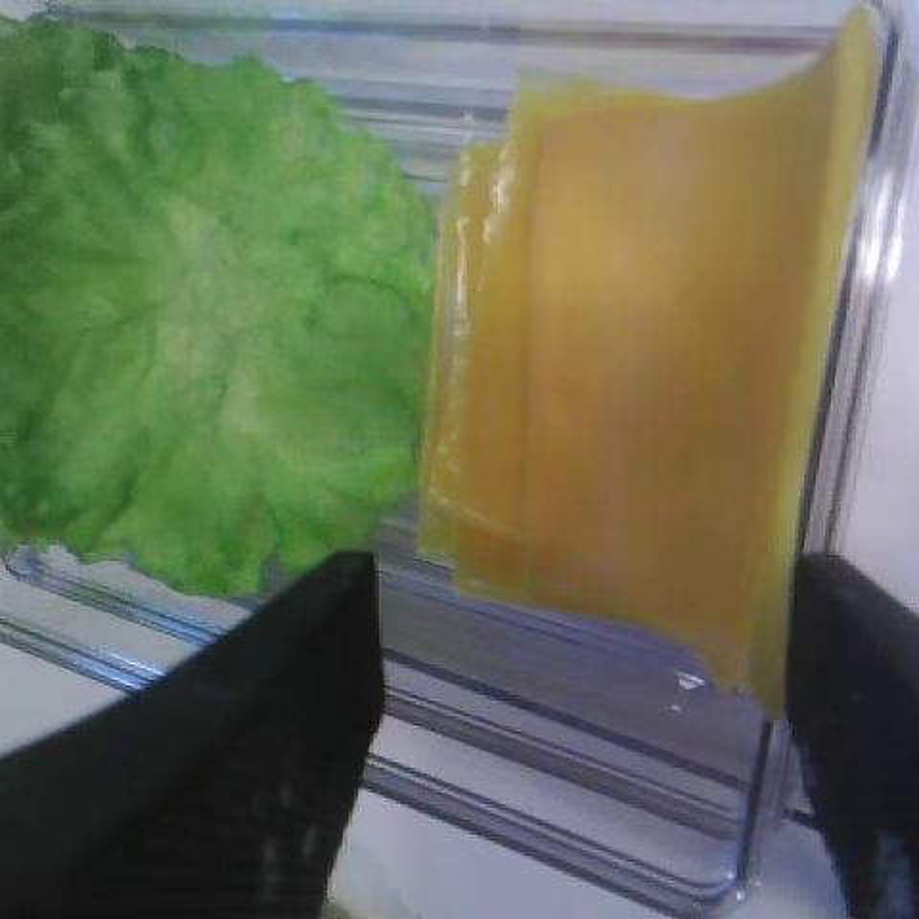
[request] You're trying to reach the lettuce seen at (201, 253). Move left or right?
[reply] I'm going with left.
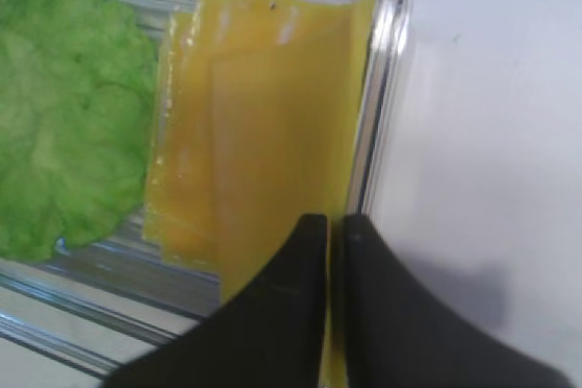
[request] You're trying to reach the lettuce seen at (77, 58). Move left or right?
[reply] I'm going with left.
